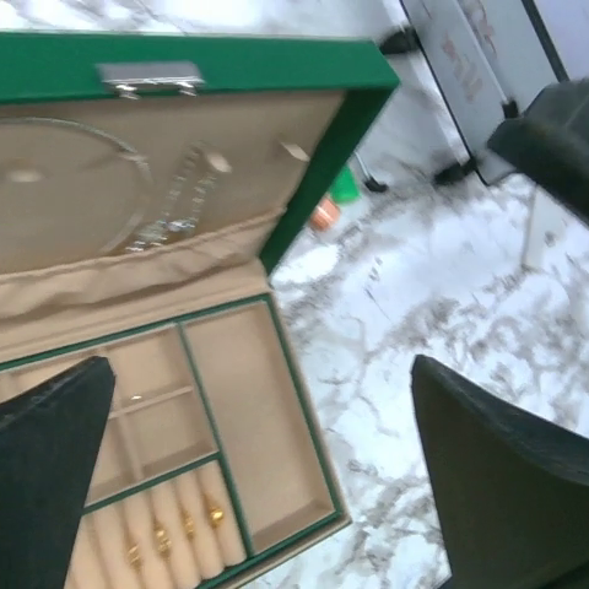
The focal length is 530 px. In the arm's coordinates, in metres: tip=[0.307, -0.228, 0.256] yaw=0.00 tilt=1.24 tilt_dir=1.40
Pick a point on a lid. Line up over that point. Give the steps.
Lid: at (6, 66)
Where the gripper would land: (124, 426)
Error right in the image ≈ -0.077 m
Error up in the image ≈ 0.085 m
Image right, in the arm's axes = (cos(yaw), sin(yaw)) = (cos(0.00), sin(0.00)) = (1.000, 0.000)
Image up, in the arm's axes = (-sin(yaw), cos(yaw)) = (0.000, 1.000)
Move = error right × image right + error up × image up = -0.077 × (1.000, 0.000) + 0.085 × (0.000, 1.000) = (-0.077, 0.085) m
Target = tip + move = (0.307, -0.228) + (-0.077, 0.085) = (0.230, -0.143) m
Distance to move = √((-0.077)² + 0.085²) = 0.115 m
Already lined up (within 0.02 m)? 0.115 ≥ 0.02, so no
